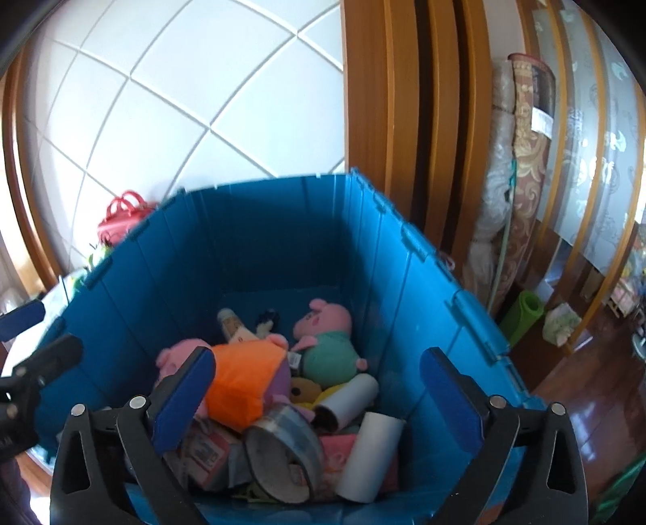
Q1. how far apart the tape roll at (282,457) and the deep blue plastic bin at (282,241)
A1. roughly 45.5 centimeters

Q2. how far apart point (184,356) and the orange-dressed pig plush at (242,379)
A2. roughly 9.7 centimeters

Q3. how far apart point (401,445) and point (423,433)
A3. roughly 6.2 centimeters

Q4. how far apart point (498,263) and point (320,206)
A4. roughly 82.0 centimeters

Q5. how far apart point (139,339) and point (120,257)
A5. roughly 11.9 centimeters

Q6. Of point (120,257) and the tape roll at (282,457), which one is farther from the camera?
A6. Point (120,257), it's more distant.

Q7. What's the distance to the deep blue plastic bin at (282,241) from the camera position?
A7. I'd estimate 57.5 centimeters.

